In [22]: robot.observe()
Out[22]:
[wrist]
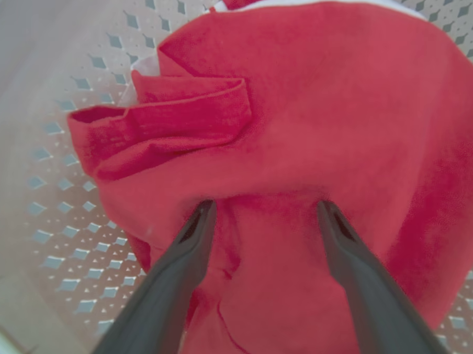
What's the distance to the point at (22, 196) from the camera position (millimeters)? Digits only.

133

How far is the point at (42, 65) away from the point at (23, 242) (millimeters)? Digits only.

81

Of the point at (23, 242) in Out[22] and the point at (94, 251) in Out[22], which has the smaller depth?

point at (23, 242) in Out[22]

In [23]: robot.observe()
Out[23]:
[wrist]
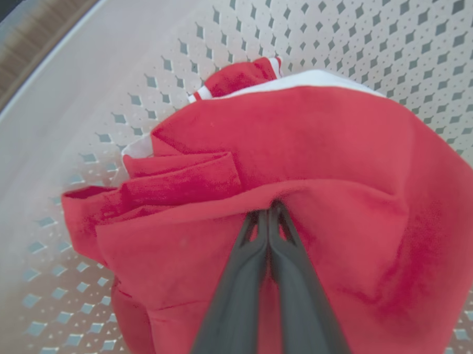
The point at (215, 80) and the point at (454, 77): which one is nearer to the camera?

point at (454, 77)

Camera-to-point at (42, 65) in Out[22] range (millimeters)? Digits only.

115

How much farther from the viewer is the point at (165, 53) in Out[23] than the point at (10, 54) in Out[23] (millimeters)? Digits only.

47

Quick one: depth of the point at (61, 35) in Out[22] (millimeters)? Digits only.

113

